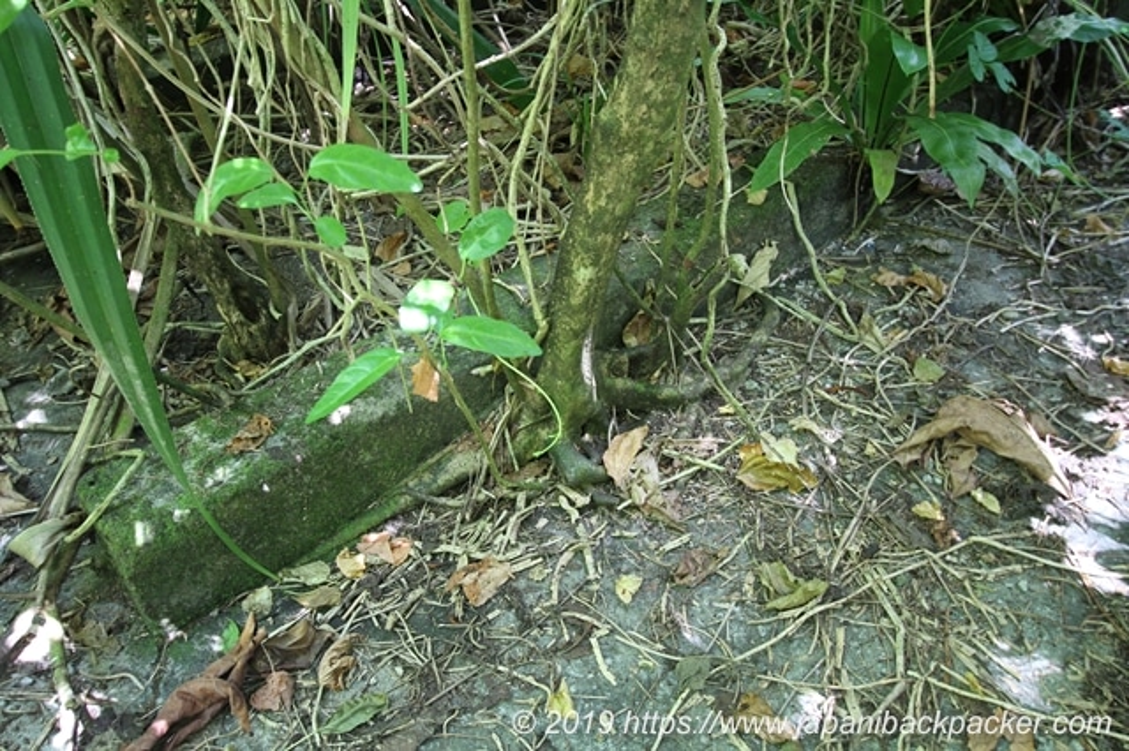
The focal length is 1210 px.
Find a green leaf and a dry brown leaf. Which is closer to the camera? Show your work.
Green leaf: at (362, 170), depth ~ 131.0 cm
Dry brown leaf: at (988, 436), depth ~ 187.2 cm
Comparison: 131.0 < 187.2
Closer to the camera: green leaf
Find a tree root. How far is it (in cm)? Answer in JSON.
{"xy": [688, 385], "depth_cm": 200.1}
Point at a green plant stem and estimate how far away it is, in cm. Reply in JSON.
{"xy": [815, 261], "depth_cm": 221.5}
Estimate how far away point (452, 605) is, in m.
1.756
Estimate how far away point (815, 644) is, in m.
1.676
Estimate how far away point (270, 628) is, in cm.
173.4
